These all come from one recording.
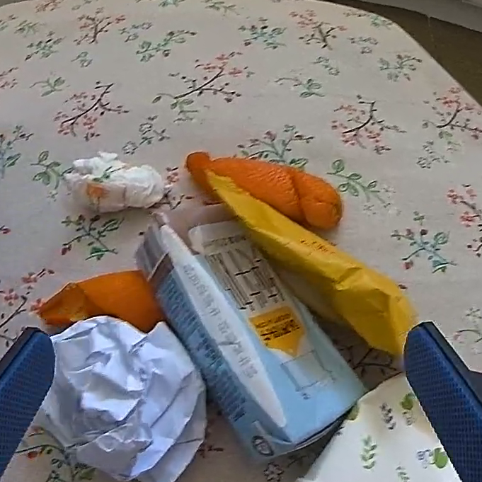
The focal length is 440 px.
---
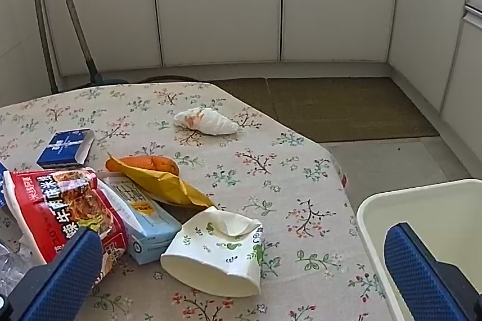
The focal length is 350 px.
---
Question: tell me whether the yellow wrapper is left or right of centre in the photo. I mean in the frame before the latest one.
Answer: right

